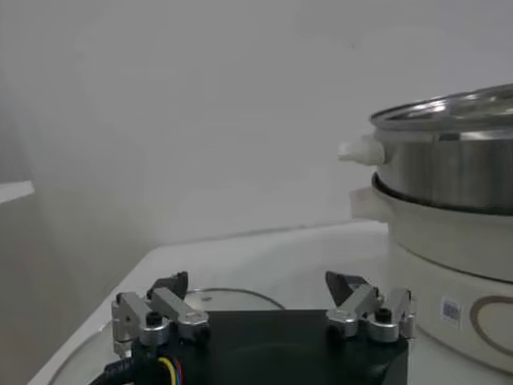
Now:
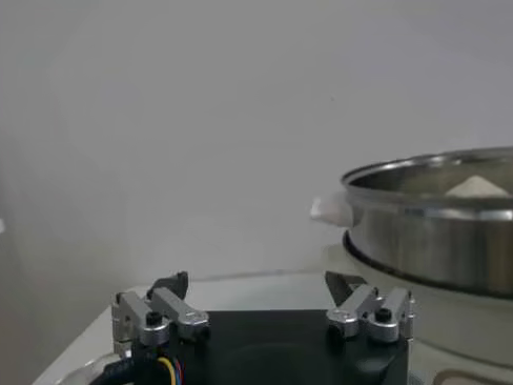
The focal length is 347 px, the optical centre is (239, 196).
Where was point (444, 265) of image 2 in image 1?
[482, 189]
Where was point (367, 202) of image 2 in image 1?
[399, 135]
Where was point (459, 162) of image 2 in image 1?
[495, 99]
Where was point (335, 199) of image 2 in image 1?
[365, 139]
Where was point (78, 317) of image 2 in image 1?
[108, 277]
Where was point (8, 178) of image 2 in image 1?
[30, 145]
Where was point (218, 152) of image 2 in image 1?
[236, 107]
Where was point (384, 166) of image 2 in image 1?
[414, 107]
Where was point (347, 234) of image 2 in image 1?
[376, 175]
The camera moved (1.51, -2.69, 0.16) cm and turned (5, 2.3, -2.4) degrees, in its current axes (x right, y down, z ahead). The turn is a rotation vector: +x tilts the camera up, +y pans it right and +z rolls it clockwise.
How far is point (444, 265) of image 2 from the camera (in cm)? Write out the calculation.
Match in image 1: (482, 189)
Lens distortion: small
Without the rotation = (482, 189) rotated by (-5, -2.3, 2.4) degrees = (462, 229)
Parallax in y = 229 - 265 = -36 px
Pixels from centre = 229 - 196 = 33 px
Depth = (focal length × move down - pixels from centre × move ahead) / parallax = (347 × (-2.69) - 33 × 0.16) / (-36) = (-933.43 - 5.28) / (-36) = -938.71 / (-36) = 26.1 cm
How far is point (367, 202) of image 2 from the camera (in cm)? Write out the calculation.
Match in image 1: (399, 135)
Lens distortion: small
Without the rotation = (399, 135) rotated by (-5, -2.3, 2.4) degrees = (383, 173)
Parallax in y = 173 - 202 = -29 px
Pixels from centre = 173 - 196 = -23 px
Depth = (focal length × move down - pixels from centre × move ahead) / parallax = (347 × (-2.69) - (-23) × 0.16) / (-29) = (-933.43 - (-3.68)) / (-29) = -929.75 / (-29) = 32.1 cm
